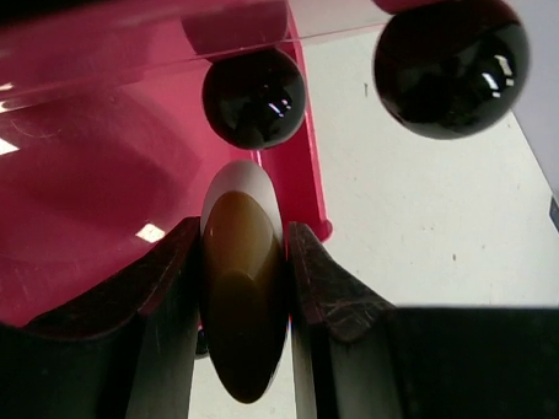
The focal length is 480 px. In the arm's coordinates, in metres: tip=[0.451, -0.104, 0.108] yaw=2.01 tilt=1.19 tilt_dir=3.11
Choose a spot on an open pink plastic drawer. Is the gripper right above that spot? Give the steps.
Open pink plastic drawer: pixel (64, 197)
Spot straight below the gripper: (103, 227)
Offset right in the picture ≈ -0.017 m
Offset up in the picture ≈ 0.013 m
Picture right, in the arm's axes = (cos(yaw), sin(yaw)) = (cos(2.01), sin(2.01)) = (-0.425, 0.905)
Picture up, in the arm's axes = (-sin(yaw), cos(yaw)) = (-0.905, -0.425)
Move = offset right * picture right + offset up * picture up = -0.017 * (-0.425, 0.905) + 0.013 * (-0.905, -0.425) = (-0.005, -0.021) m
Goal = tip + move = (0.451, -0.104) + (-0.005, -0.021) = (0.446, -0.125) m
Length of the move = sqrt((-0.005)^2 + (-0.021)^2) = 0.022 m
Lined up (within 0.02 m)? 0.022 >= 0.02, so no
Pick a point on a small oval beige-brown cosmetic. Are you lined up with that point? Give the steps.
Small oval beige-brown cosmetic: pixel (245, 307)
Spot straight below the gripper: (103, 227)
Offset right in the picture ≈ -0.027 m, after correcting for the viewing angle (in raw pixels, the point is right of the landing spot)
Offset up in the picture ≈ -0.016 m
Picture right, in the arm's axes = (cos(yaw), sin(yaw)) = (cos(2.01), sin(2.01)) = (-0.425, 0.905)
Picture up, in the arm's axes = (-sin(yaw), cos(yaw)) = (-0.905, -0.425)
Move = offset right * picture right + offset up * picture up = -0.027 * (-0.425, 0.905) + (-0.016) * (-0.905, -0.425) = (0.026, -0.018) m
Goal = tip + move = (0.451, -0.104) + (0.026, -0.018) = (0.477, -0.122) m
Length of the move = sqrt(0.026^2 + (-0.018)^2) = 0.032 m
Lined up (within 0.02 m)? 0.032 >= 0.02, so no
